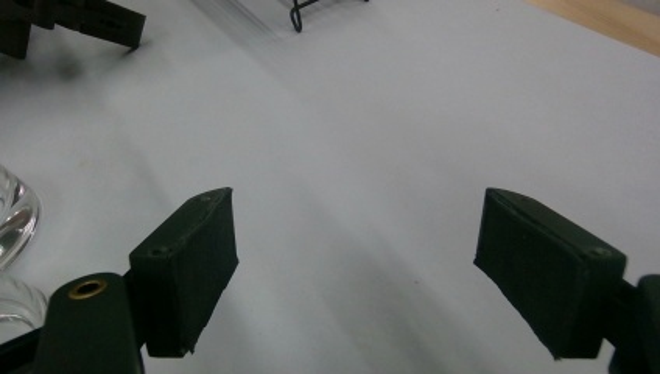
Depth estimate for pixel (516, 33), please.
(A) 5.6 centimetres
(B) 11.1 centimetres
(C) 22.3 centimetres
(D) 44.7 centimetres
C
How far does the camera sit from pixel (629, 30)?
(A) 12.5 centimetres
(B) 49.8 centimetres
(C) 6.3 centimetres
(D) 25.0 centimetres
D
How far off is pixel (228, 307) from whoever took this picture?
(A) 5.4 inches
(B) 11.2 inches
A
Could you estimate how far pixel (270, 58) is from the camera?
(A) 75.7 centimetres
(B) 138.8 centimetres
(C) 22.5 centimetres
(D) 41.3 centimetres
C
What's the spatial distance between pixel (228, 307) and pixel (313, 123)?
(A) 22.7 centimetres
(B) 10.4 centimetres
B
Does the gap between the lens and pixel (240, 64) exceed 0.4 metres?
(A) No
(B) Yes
A
